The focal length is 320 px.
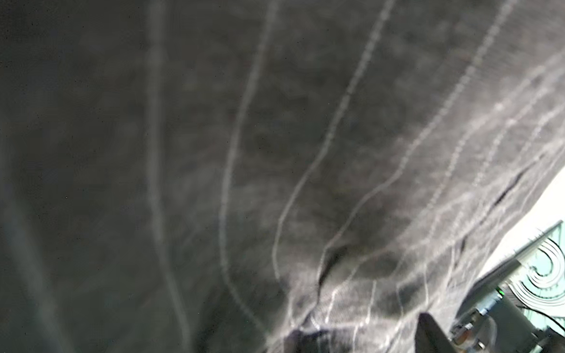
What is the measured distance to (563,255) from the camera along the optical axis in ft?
1.879

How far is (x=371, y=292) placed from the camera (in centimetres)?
10.7

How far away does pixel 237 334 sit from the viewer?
8.6 centimetres

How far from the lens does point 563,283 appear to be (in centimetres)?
58.4

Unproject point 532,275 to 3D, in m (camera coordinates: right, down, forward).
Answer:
(0.538, 0.203, 0.630)

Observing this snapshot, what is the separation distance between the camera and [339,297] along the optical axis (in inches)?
3.98

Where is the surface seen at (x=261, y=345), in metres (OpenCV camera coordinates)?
(-0.004, 0.040, 0.091)

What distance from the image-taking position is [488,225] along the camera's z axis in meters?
0.127

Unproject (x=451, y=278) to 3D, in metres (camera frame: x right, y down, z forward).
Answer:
(0.073, 0.041, 0.133)

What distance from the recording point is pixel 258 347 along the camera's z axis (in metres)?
0.090

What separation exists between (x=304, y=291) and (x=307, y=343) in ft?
0.073

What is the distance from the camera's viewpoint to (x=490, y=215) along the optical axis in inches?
4.72

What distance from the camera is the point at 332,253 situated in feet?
0.292
